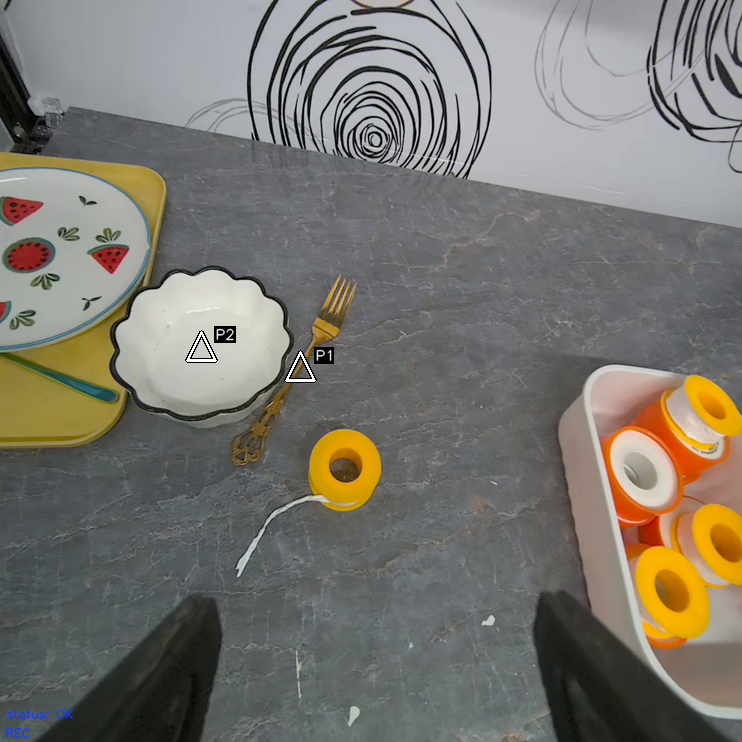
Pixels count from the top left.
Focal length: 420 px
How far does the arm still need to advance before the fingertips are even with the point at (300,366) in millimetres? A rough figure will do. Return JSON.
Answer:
{"value_mm": 291}
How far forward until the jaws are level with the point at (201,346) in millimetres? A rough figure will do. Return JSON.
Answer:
{"value_mm": 285}
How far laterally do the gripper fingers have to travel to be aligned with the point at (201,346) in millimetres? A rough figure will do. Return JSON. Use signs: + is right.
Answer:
{"right_mm": -158}
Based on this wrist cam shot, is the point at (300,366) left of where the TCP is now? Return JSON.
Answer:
{"value": true}
